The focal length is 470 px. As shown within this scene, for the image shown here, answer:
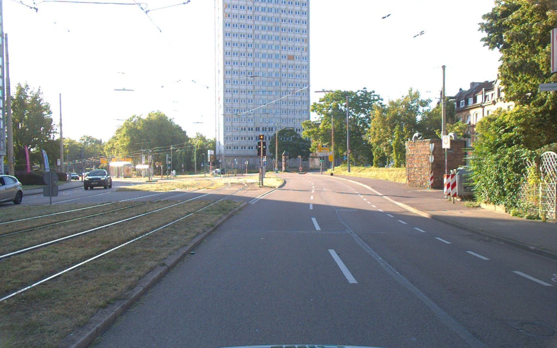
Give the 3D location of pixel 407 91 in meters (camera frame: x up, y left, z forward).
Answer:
(11.72, -19.21, 72.36)

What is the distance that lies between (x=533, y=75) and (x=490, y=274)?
14593 millimetres

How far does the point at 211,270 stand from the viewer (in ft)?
24.7

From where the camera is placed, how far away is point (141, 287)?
5.94 m

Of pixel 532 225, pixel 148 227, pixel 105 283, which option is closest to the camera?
pixel 105 283

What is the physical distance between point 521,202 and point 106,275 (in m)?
14.3

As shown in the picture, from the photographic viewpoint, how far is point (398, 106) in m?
74.8

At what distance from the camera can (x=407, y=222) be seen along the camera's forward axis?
15.0m

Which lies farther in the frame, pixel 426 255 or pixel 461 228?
pixel 461 228

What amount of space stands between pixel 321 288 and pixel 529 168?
1172 centimetres

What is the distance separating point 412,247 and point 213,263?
175 inches

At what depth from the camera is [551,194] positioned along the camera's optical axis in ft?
47.6

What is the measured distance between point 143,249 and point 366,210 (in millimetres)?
11963

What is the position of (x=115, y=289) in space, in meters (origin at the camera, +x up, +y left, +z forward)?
(-1.36, 2.02, 5.65)

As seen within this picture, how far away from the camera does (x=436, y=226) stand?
14337mm

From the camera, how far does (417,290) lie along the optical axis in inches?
253

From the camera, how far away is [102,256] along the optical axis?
7865mm

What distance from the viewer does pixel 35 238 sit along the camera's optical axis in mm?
10219

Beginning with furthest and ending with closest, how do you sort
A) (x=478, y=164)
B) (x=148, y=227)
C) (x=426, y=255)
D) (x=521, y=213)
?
(x=478, y=164) > (x=521, y=213) > (x=148, y=227) > (x=426, y=255)

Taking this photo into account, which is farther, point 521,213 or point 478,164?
point 478,164

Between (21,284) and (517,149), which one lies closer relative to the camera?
(21,284)

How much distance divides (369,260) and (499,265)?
223 cm

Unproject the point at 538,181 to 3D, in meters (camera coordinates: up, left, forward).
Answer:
(-0.30, -8.20, 15.03)
